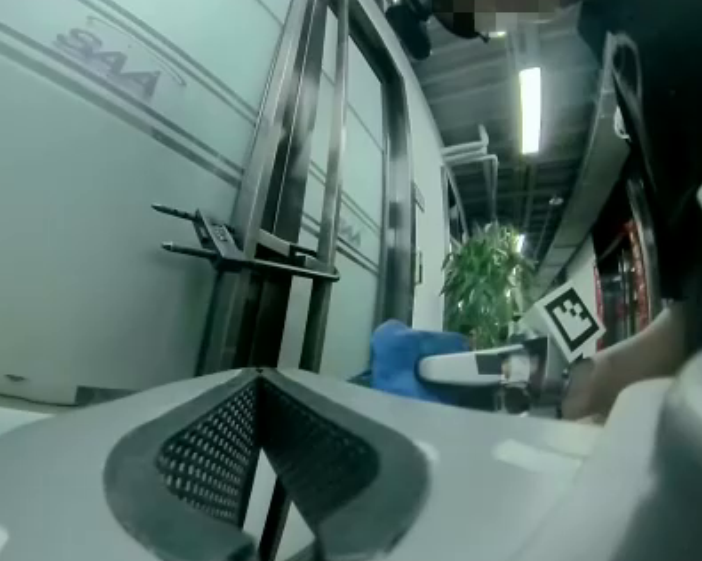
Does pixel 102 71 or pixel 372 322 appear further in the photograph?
pixel 372 322

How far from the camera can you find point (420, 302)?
1.40 m

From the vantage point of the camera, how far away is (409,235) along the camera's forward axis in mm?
1100

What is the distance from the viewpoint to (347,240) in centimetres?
80.5

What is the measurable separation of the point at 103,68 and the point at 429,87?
95.52 inches

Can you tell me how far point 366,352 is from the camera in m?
0.95

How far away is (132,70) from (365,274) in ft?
2.69

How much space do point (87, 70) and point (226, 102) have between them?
249mm

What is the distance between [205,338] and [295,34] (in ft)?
2.43

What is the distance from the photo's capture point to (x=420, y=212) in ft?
4.68

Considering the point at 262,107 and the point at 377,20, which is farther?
the point at 377,20

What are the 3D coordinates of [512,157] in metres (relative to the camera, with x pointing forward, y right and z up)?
(2.718, 1.825, 1.254)

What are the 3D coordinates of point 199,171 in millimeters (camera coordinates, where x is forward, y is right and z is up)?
(353, -231, 173)

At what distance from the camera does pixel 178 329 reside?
33.8cm

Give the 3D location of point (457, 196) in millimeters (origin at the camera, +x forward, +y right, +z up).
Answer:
(2969, 1216, 899)

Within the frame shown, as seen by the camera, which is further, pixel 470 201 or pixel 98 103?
pixel 470 201

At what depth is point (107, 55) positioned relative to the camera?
0.19m

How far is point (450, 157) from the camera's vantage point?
2371 mm

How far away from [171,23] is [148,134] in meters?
0.23

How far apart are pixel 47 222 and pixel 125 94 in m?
0.21

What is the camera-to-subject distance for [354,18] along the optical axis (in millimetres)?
925

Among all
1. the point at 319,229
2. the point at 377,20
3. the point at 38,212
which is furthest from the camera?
the point at 377,20

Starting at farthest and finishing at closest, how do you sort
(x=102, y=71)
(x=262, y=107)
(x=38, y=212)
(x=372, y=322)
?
1. (x=372, y=322)
2. (x=262, y=107)
3. (x=102, y=71)
4. (x=38, y=212)
